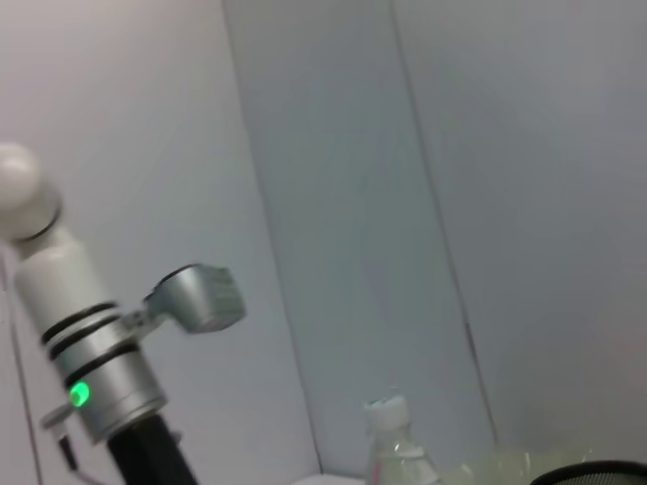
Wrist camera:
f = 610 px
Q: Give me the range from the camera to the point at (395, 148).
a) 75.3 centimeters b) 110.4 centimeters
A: a
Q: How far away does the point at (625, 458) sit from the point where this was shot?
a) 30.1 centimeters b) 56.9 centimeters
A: b
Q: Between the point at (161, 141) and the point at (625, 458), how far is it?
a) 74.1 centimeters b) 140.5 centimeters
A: a
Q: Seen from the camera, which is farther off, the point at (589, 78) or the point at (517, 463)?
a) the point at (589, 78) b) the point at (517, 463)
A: b
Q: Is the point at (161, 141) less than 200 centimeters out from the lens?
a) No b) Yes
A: b
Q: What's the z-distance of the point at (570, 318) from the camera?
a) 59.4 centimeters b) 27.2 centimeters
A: a
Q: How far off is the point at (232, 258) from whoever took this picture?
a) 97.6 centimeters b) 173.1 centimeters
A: a
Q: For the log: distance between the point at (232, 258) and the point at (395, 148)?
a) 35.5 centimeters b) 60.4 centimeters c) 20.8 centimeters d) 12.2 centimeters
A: a
